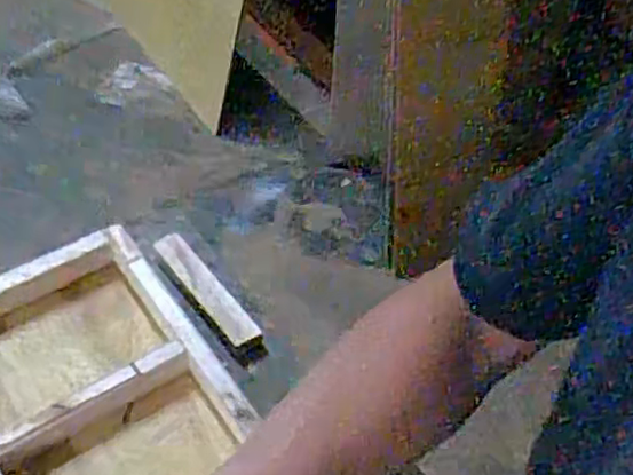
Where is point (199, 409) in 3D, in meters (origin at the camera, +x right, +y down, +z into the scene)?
(-0.098, 0.144, 0.663)

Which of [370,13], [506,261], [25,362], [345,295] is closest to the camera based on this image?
[506,261]

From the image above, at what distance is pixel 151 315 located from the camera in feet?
2.312

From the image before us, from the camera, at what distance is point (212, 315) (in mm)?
737

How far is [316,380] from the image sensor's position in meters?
0.463

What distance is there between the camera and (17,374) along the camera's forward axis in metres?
0.663

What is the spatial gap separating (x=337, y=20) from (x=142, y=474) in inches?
15.24

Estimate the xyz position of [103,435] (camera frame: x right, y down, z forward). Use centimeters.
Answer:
(-17.0, 15.8, 62.9)

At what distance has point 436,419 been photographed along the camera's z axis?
472 millimetres

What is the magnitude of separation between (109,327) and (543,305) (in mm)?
401

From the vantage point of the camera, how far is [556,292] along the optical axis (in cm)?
45.3

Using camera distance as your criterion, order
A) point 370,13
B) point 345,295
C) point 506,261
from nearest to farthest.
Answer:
1. point 506,261
2. point 370,13
3. point 345,295

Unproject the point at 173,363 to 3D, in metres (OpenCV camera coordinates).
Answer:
(-0.118, 0.104, 0.652)

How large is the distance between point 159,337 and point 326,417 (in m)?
0.276

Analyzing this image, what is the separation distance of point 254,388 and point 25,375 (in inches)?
7.68

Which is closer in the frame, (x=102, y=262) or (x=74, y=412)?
(x=74, y=412)

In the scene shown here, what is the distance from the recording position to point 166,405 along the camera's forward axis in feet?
2.152

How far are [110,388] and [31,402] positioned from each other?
0.077 meters

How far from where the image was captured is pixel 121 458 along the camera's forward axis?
62.8 centimetres

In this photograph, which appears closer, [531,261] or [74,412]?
[531,261]

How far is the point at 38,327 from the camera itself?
689 mm

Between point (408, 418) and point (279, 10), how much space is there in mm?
312

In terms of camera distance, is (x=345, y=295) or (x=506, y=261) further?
(x=345, y=295)
